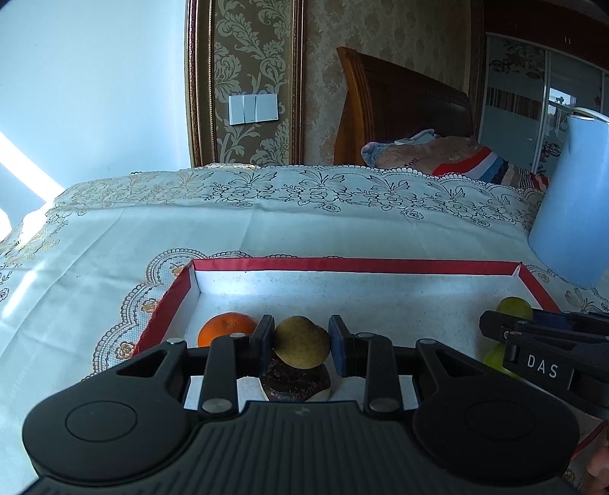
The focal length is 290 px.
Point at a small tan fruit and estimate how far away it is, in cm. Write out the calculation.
Position in the image: (301, 344)
Edges: (276, 327), (325, 360)
Size in pixels = sqrt((325 - 276)^2 + (360 - 327)^2) = 59 px
Actual size ≈ 2.9 cm
Distance from the camera = focal length * actual size / size in pixels = 290 * 2.9 / 59 = 14.3 cm
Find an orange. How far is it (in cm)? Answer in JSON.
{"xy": [225, 323], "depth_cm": 16.5}
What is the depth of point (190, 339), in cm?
19.1
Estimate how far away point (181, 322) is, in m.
0.20
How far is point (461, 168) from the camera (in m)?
1.08
